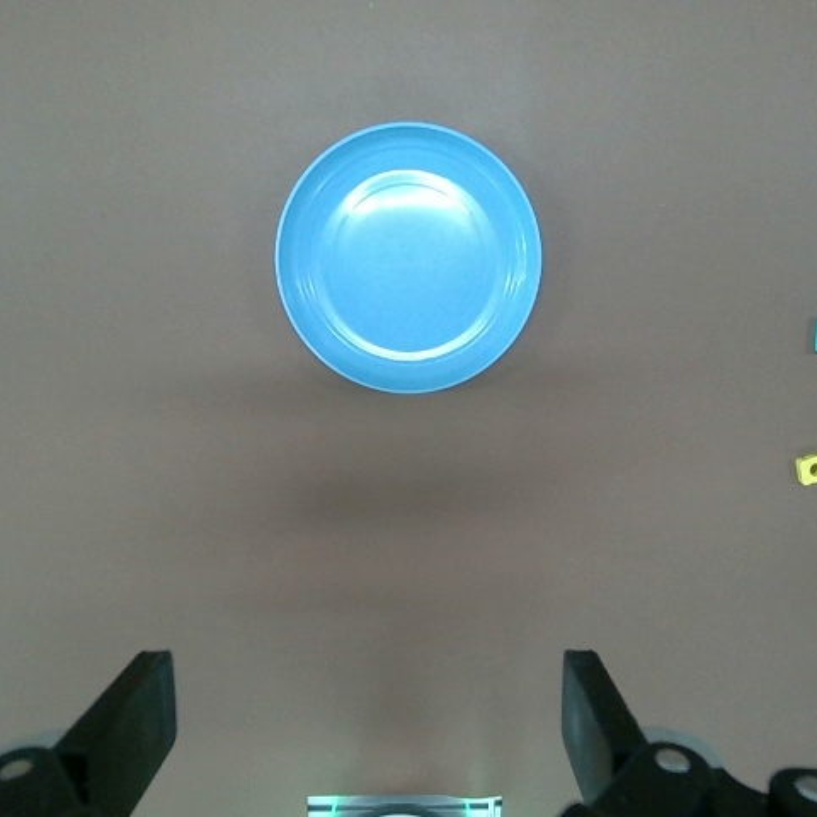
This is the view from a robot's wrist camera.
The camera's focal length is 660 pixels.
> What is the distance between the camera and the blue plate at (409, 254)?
about 19.9 in
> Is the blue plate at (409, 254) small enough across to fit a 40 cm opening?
yes
